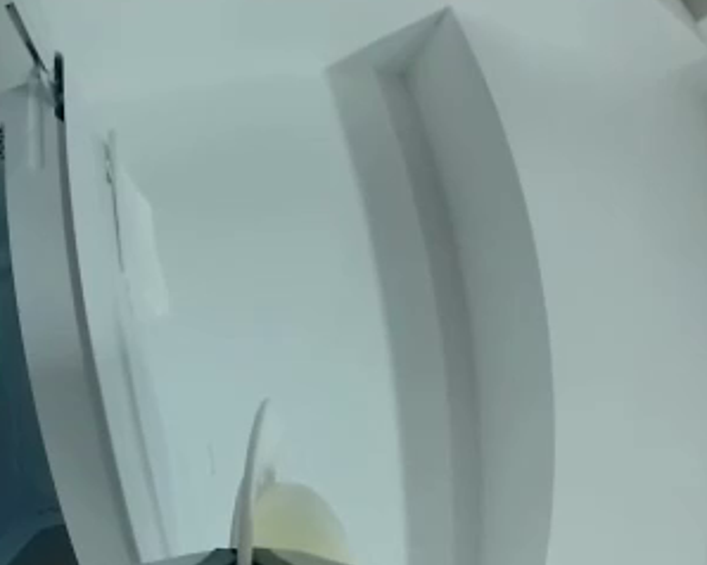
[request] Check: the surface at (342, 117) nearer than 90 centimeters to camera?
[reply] Yes.
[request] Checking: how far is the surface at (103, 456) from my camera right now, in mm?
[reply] Approx. 113 millimeters.
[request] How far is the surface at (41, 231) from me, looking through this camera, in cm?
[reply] Approx. 12.0 centimeters.
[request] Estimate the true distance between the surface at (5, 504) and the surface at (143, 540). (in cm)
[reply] Approx. 29.0 centimeters.
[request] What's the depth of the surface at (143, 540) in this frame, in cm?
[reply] Approx. 11.4 centimeters.
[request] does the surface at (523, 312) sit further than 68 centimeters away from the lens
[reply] No.
